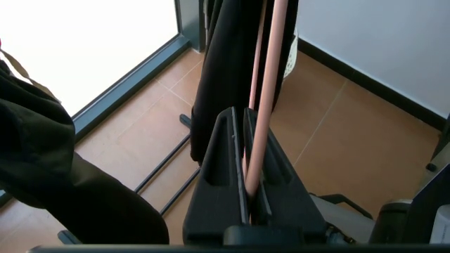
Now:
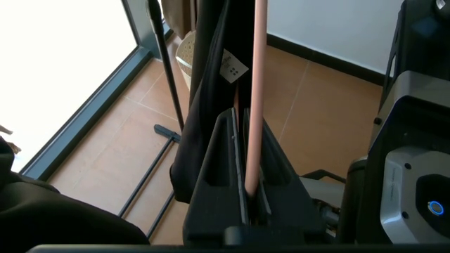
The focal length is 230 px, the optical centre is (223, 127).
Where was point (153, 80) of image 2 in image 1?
[187, 70]
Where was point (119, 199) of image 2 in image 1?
[136, 178]
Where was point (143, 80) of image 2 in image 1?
[178, 68]
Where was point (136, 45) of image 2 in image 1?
[177, 32]
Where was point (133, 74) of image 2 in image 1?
[170, 60]
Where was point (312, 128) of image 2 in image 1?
[337, 149]
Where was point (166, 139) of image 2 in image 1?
[189, 131]
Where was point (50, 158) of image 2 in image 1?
[78, 126]
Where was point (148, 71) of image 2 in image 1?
[184, 60]
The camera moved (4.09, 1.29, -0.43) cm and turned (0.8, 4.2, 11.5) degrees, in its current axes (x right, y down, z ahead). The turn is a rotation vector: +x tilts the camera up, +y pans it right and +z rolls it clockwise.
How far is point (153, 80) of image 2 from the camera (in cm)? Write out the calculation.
In image 1: (187, 70)
Lens distortion: small
With the camera's turn undone = (187, 70) rotated by (-0.8, -4.2, -11.5) degrees = (159, 83)
Shift in x = 159 - 153 = 6 px, too small to triangulate
Depth ≈ 140.3 cm
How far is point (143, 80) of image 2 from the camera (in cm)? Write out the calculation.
In image 1: (178, 68)
Lens distortion: small
With the camera's turn undone = (178, 68) rotated by (-0.8, -4.2, -11.5) degrees = (150, 82)
Shift in x = 150 - 143 = 7 px, too small to triangulate
Depth ≈ 139.9 cm
